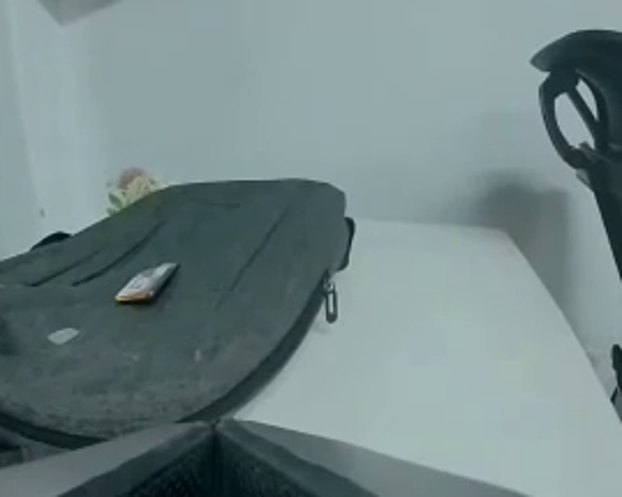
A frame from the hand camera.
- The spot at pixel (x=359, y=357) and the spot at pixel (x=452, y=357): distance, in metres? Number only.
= 0.077
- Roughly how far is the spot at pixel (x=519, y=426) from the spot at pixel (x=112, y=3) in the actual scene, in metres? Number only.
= 1.175
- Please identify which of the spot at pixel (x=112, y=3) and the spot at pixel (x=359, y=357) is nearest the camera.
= spot at pixel (x=359, y=357)
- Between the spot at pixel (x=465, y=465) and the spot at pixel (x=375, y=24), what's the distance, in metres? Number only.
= 0.772
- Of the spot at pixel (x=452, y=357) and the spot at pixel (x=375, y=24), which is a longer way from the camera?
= spot at pixel (x=375, y=24)
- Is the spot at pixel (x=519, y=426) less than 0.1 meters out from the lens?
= no
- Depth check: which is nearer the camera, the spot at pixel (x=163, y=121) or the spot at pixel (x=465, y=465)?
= spot at pixel (x=465, y=465)
